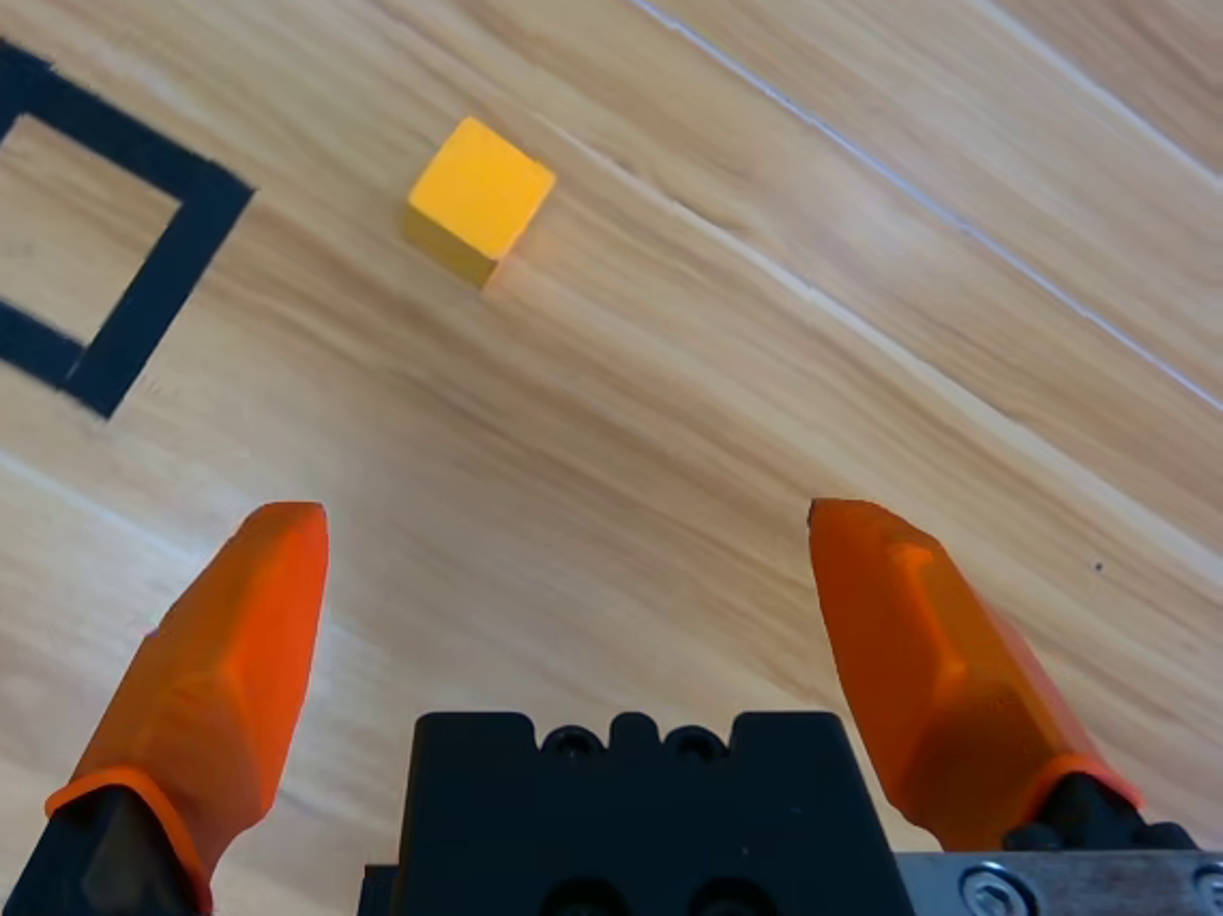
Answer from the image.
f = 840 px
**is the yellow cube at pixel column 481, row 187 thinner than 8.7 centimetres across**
yes

